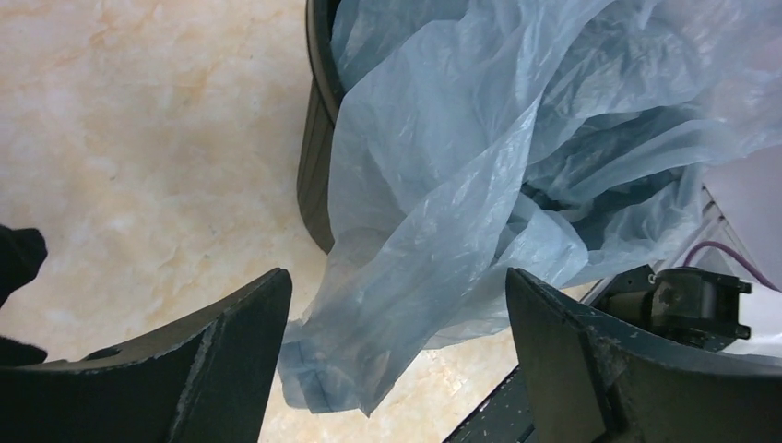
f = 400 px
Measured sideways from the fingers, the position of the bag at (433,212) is 1.1 cm right.
